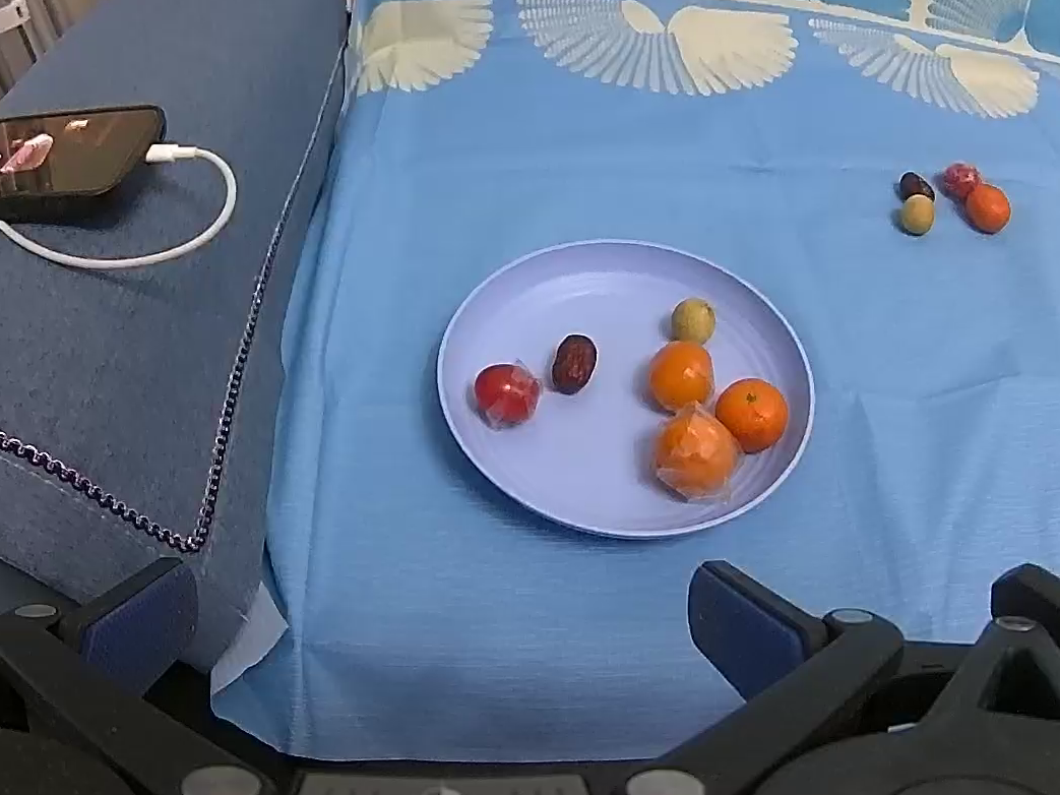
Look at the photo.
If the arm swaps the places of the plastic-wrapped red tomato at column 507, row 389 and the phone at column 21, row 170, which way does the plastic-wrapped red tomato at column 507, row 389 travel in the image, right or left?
Left

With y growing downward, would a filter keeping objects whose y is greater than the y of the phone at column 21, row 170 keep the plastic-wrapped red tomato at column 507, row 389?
Yes

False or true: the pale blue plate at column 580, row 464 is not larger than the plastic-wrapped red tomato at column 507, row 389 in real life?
False

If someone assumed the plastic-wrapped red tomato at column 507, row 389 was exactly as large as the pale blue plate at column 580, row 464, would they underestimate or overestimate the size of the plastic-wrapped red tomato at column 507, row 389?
Overestimate

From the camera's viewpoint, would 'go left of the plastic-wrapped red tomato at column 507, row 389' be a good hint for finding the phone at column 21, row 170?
Yes

